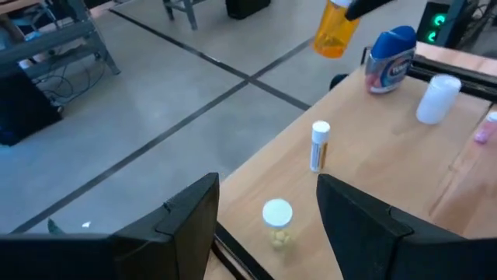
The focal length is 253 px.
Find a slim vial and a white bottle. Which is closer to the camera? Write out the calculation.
Slim vial: pixel (318, 145), depth ≈ 28.1 cm
White bottle: pixel (437, 98), depth ≈ 31.6 cm
Compare the depths: 28.1 < 31.6
Closer: slim vial
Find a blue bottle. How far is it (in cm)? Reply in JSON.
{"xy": [390, 59], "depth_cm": 35.7}
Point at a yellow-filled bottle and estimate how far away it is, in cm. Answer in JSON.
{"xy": [277, 222], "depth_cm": 21.6}
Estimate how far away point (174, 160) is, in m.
1.684
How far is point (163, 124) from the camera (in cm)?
195.7
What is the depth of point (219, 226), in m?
0.250
